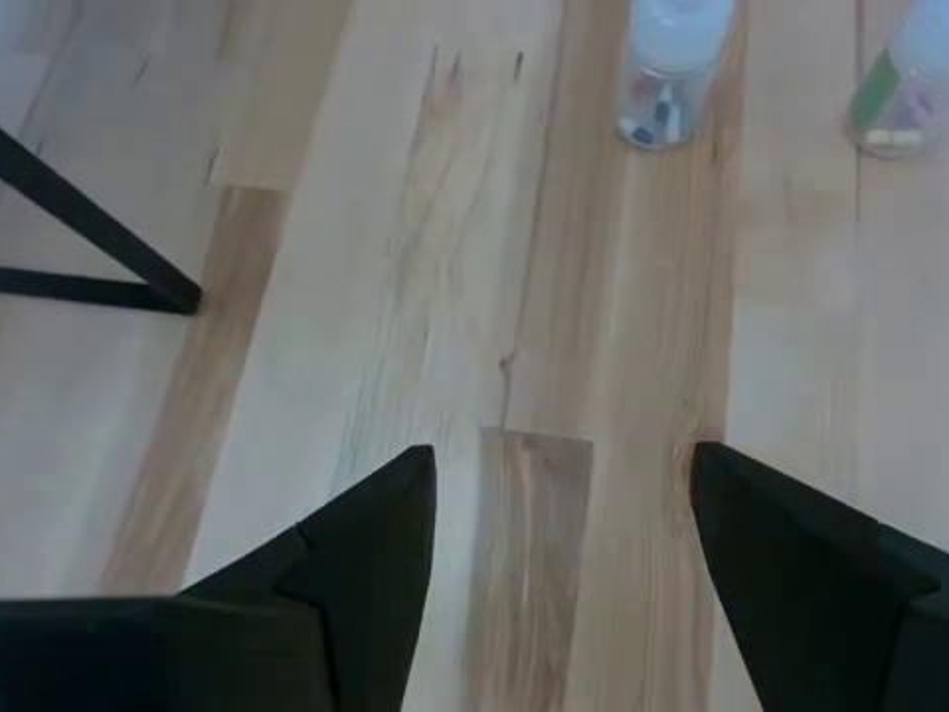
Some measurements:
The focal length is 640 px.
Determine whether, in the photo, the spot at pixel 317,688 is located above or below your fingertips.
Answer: below
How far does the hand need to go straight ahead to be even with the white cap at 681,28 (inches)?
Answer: roughly 5.2 in
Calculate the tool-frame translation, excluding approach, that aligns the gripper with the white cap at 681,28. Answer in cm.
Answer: right: 4.6 cm; up: 8.6 cm
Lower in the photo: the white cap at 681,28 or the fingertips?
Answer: the fingertips
